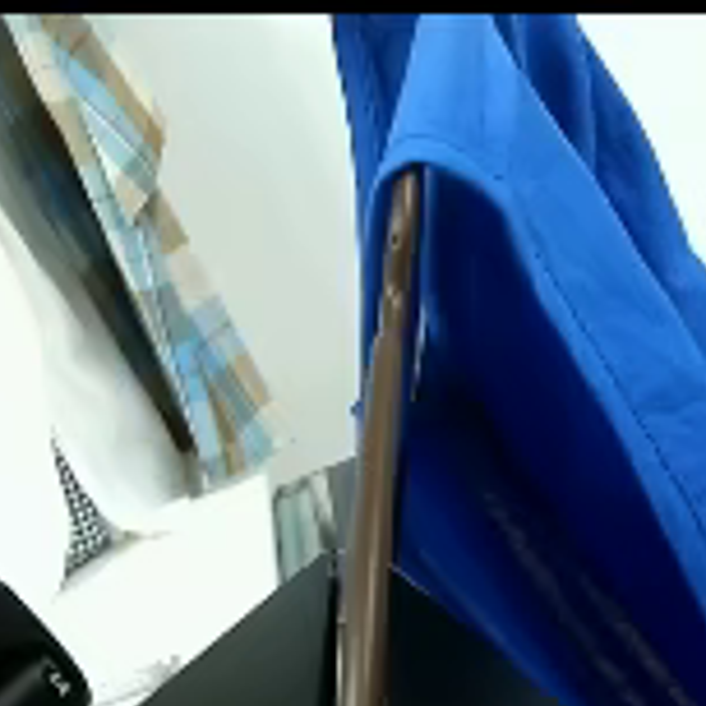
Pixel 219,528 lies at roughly 106 centimetres from the camera.
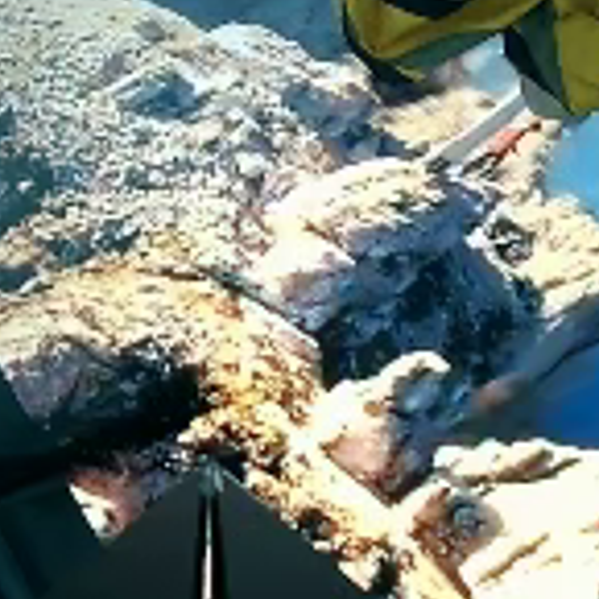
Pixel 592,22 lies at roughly 48 centimetres from the camera.
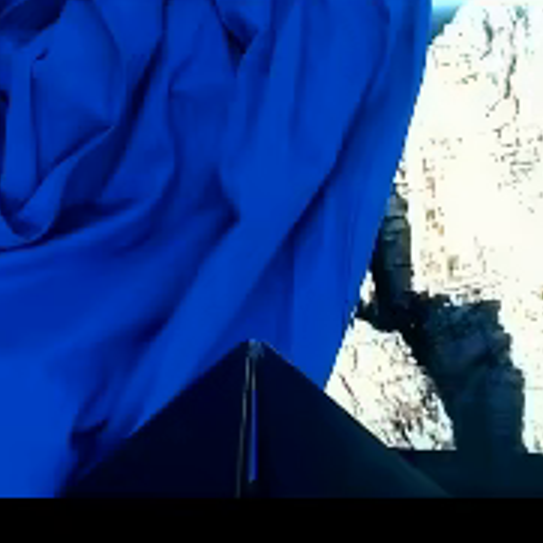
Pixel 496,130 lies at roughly 38 centimetres from the camera.
